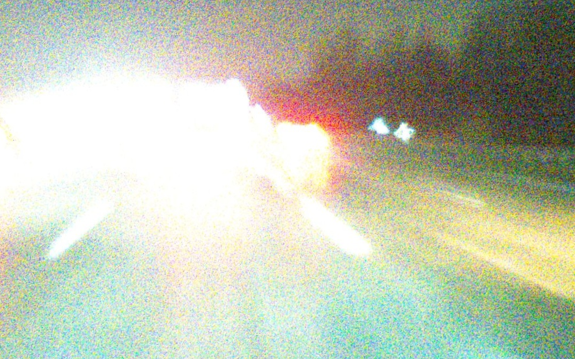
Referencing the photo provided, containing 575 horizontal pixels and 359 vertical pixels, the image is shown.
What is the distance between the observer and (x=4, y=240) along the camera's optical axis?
11.9 meters

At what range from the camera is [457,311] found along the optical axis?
7.83 m

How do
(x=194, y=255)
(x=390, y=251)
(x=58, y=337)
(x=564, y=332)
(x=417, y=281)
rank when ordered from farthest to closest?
1. (x=390, y=251)
2. (x=194, y=255)
3. (x=417, y=281)
4. (x=564, y=332)
5. (x=58, y=337)

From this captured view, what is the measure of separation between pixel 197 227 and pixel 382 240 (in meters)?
2.64

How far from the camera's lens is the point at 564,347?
656 centimetres

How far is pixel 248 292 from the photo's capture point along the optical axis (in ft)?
28.0

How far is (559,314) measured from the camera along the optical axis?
307 inches

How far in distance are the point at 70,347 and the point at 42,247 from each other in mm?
5307

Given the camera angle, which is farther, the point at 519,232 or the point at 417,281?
the point at 519,232

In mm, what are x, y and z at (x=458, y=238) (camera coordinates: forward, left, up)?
(12637, -2273, -745)

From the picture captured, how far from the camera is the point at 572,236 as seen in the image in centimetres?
1311

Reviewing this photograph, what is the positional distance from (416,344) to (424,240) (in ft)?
18.8

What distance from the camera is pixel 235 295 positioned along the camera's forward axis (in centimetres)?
840

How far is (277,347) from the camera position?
652 cm

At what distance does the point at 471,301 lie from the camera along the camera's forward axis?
847 cm

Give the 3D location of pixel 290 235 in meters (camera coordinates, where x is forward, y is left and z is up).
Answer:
(12.58, -0.04, -0.71)

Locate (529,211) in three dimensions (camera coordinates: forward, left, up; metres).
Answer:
(17.25, -4.37, -0.54)

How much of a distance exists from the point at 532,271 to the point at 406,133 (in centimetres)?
5401

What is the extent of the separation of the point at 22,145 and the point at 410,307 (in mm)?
21825

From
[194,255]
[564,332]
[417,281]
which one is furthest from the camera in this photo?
[194,255]

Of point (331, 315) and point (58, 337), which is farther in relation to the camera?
point (331, 315)

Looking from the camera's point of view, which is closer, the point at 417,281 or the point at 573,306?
the point at 573,306

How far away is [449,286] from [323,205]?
8349mm
